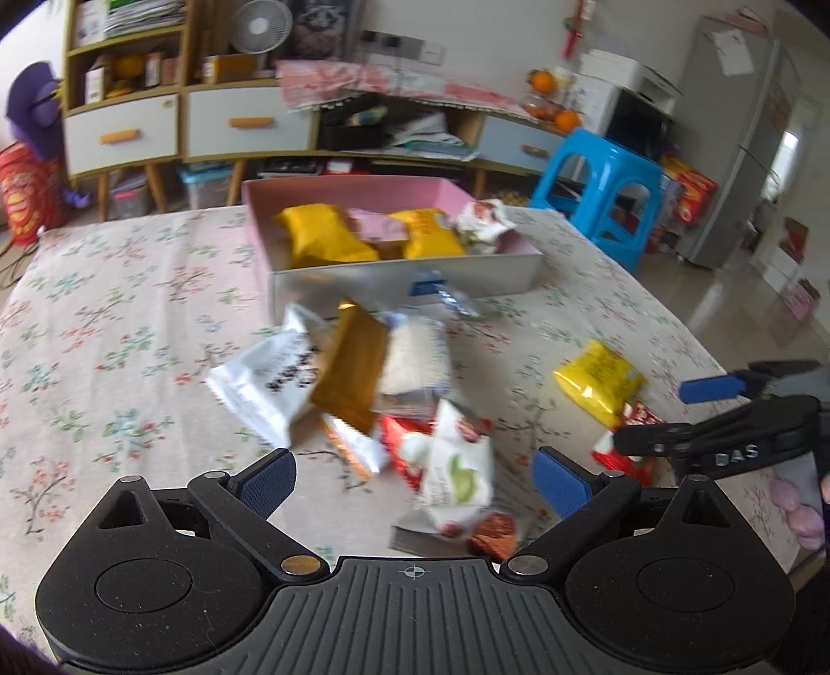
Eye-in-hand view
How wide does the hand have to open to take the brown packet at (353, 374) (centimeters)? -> 3.5 cm
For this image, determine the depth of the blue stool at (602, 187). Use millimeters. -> 993 mm
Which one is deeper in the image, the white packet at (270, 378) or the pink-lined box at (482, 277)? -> The pink-lined box
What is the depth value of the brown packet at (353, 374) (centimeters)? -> 21.7 cm
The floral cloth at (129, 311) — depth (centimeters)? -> 25.5 cm
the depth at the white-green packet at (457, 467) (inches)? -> 6.4 in
